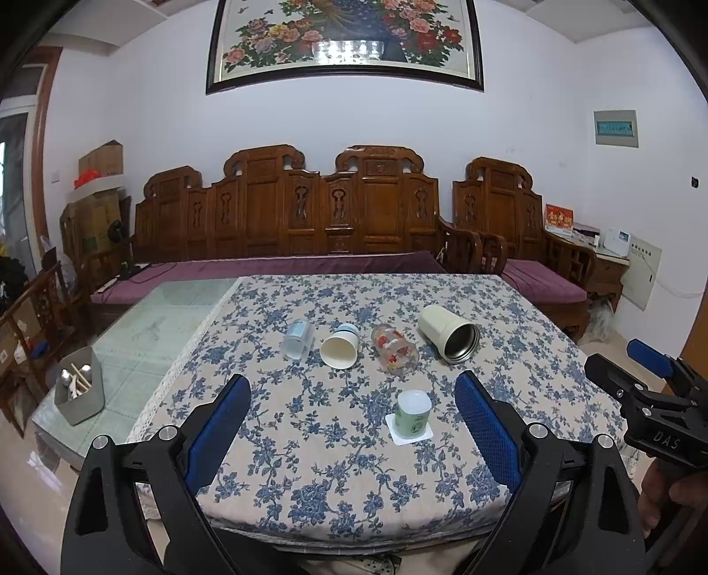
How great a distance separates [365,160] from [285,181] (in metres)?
0.493

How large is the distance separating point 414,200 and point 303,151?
0.734 meters

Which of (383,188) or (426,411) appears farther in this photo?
(383,188)

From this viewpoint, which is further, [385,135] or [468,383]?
[385,135]

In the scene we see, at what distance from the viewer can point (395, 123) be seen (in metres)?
1.387

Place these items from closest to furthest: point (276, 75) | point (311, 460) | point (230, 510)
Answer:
point (230, 510), point (311, 460), point (276, 75)

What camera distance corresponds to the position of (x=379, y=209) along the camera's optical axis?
5.029 ft

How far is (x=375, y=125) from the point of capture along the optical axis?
4.577ft

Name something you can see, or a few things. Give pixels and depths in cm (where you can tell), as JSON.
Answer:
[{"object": "grey holder", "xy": [79, 389]}, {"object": "floral glass", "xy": [394, 349]}, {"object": "wooden sofa", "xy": [287, 212], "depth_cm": 152.6}, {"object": "small green cup", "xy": [413, 413], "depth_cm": 34.1}, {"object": "floral cloth", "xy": [354, 478], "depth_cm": 30.7}, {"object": "white paper cup", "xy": [338, 346], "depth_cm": 50.3}]

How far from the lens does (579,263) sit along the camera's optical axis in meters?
1.173

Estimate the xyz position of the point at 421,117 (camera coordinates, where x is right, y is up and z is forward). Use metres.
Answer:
(0.419, 1.131, 1.368)

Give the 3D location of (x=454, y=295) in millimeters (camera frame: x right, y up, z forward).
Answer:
(315, 16, 813)

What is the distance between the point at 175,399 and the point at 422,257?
1.367 m

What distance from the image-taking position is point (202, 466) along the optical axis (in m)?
0.065

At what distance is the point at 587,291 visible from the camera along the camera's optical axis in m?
1.130

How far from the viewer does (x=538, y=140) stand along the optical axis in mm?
1356

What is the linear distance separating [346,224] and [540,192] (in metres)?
1.411

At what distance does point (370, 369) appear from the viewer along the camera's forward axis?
1.692ft
